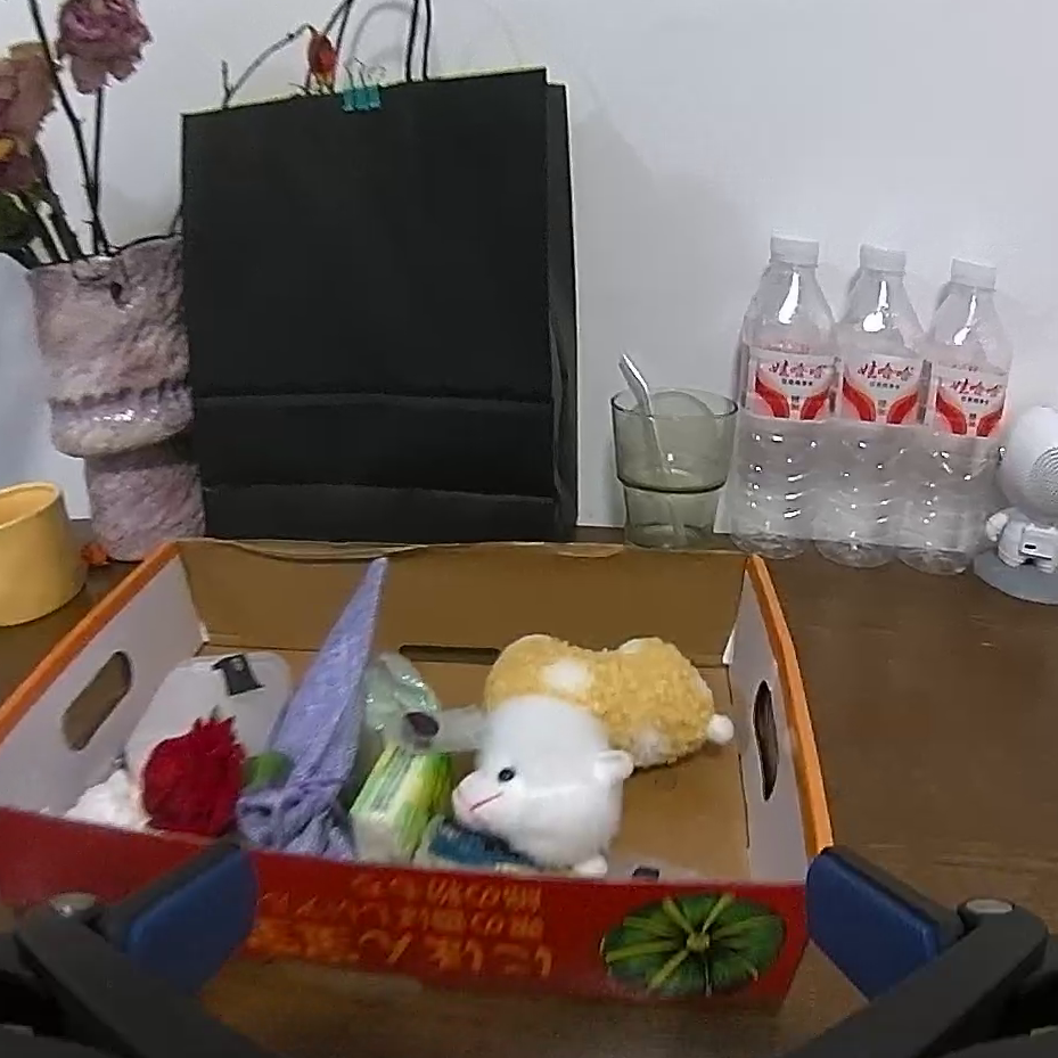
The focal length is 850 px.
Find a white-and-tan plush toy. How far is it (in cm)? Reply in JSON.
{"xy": [655, 706], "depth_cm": 36.3}
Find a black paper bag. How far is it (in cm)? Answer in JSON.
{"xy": [376, 264], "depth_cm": 46.8}
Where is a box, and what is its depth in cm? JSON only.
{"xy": [731, 825], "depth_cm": 35.9}
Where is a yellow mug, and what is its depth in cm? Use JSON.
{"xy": [16, 552], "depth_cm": 51.0}
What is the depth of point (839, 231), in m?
0.506
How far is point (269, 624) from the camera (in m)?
0.483
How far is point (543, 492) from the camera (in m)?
0.520
